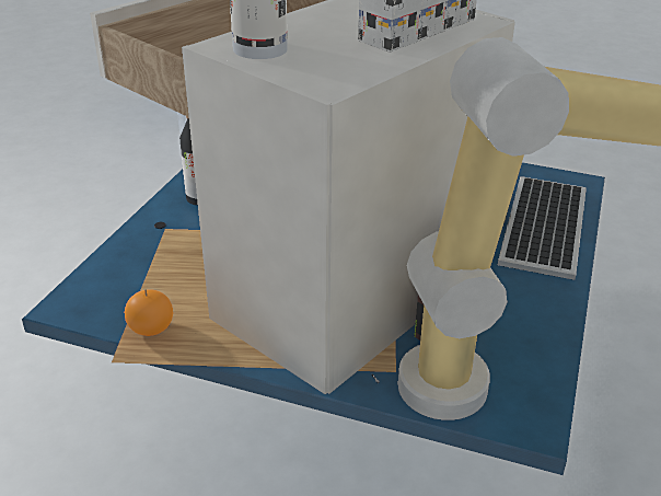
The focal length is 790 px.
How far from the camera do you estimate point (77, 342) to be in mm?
1197

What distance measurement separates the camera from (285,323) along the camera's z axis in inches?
42.29

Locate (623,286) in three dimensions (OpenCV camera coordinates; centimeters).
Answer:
(86.5, 11.3, 228.6)

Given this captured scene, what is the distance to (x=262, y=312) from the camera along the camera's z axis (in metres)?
1.102

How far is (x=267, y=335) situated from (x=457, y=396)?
28.1cm

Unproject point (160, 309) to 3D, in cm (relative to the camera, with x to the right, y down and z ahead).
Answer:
(-24.5, 8.8, 114.8)

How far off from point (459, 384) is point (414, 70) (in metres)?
0.416

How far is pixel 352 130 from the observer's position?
0.882 meters

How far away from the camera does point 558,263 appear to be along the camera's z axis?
4.293 feet

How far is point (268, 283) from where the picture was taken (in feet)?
3.473

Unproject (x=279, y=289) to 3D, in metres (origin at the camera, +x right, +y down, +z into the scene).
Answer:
(-0.067, 0.055, 1.048)

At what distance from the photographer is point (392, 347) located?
1160 mm

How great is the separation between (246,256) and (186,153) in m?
0.422

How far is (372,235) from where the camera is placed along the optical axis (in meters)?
1.004

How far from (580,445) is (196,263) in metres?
1.022

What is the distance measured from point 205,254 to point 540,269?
0.559m

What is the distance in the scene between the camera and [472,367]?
1.058m

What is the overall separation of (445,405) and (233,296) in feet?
1.113
